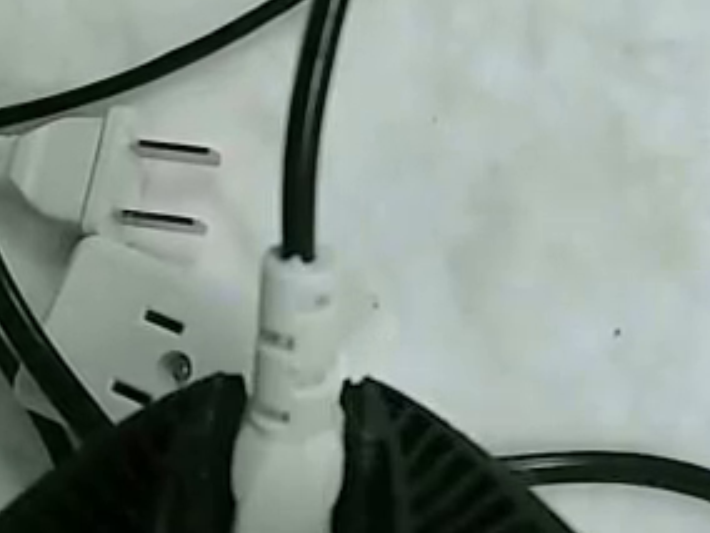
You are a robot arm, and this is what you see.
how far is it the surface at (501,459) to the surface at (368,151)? Roughly 5.8 centimetres in a straight line.
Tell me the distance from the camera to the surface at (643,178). Maybe 18.6 centimetres.
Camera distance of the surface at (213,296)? Its depth is about 17.6 centimetres.
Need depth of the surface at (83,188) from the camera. 19.1 centimetres from the camera.
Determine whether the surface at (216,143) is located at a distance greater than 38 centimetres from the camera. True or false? false
